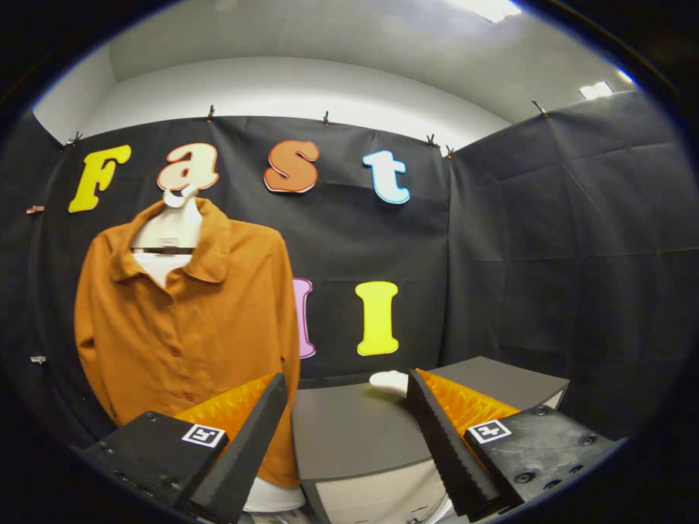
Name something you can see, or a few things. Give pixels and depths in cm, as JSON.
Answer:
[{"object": "white mannequin torso", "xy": [172, 231], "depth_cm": 34.7}, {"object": "orange button-up shirt", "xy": [187, 319], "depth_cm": 31.8}]

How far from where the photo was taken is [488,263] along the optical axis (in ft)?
3.069

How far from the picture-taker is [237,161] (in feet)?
2.556

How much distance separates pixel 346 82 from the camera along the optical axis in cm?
114.7

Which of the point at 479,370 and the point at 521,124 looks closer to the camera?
the point at 479,370

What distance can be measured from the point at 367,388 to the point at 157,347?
41.2 cm

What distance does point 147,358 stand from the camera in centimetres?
27.4

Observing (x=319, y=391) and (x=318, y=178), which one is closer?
(x=319, y=391)

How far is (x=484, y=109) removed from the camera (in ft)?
5.698

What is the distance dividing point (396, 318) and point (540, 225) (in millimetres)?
702

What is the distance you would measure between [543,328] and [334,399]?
2.519ft

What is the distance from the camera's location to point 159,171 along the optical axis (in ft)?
2.119

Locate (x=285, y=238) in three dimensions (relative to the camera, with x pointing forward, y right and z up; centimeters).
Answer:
(82.8, -21.4, 9.3)

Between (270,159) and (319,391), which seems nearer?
(319,391)

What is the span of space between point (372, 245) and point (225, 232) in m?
0.640

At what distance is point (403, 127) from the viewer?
1138mm

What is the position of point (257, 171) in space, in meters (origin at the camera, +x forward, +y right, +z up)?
(0.809, -0.327, 0.372)

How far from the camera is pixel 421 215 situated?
1029 millimetres
